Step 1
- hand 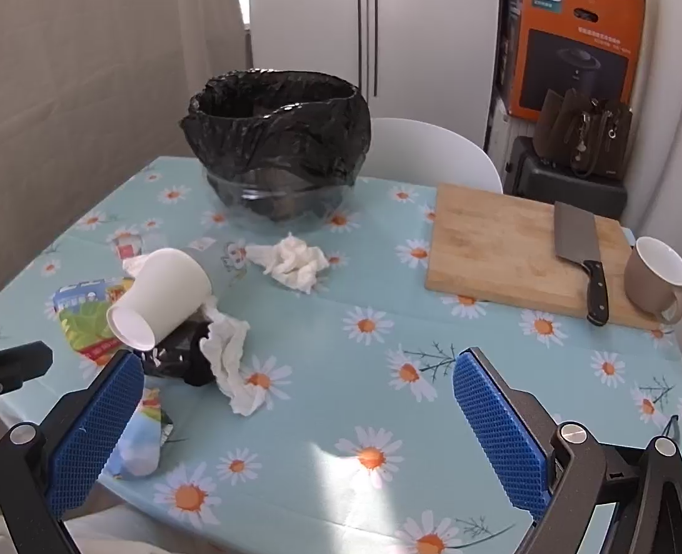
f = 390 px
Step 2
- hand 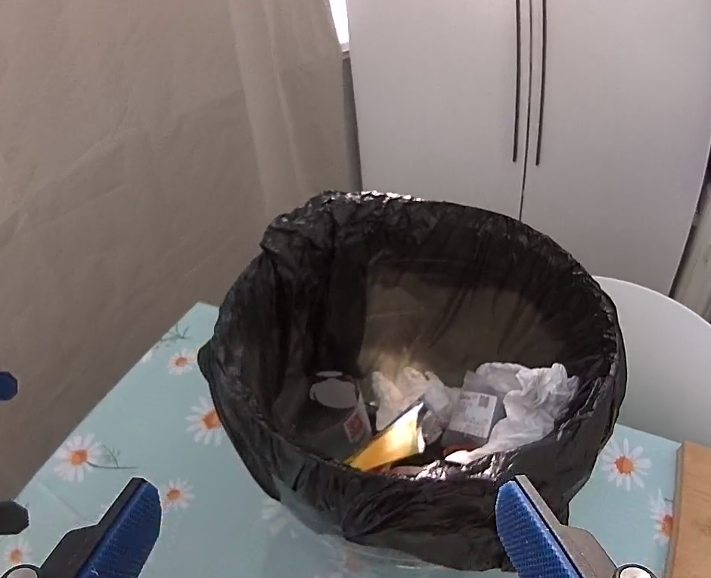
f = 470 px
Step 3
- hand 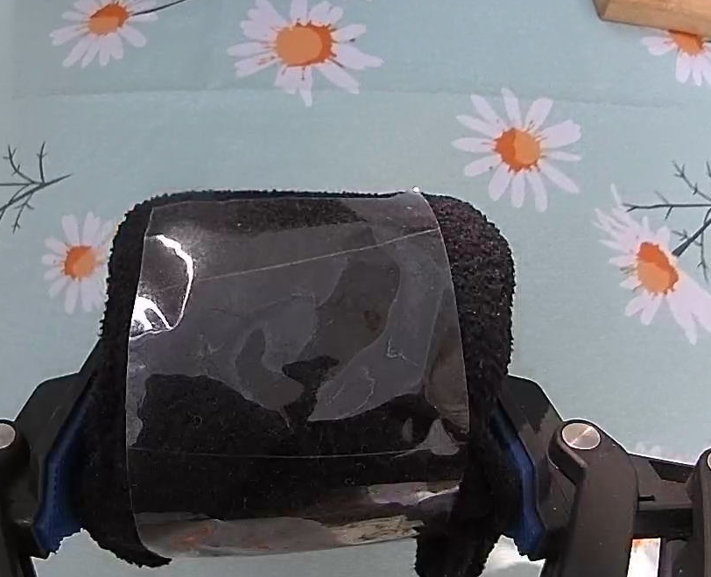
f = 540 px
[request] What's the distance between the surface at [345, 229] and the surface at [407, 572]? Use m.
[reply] 0.136m.
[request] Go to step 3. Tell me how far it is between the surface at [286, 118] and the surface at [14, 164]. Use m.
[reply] 0.128m.
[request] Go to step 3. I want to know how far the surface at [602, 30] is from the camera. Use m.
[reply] 0.224m.
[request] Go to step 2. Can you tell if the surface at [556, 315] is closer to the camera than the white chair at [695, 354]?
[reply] Yes.
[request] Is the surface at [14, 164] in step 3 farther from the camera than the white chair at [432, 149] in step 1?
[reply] No.
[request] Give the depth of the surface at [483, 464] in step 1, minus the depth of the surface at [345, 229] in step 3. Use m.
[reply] 0.215m.
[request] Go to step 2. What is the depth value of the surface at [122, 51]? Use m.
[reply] 0.606m.
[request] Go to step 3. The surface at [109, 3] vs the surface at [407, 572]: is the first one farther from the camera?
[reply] Yes.
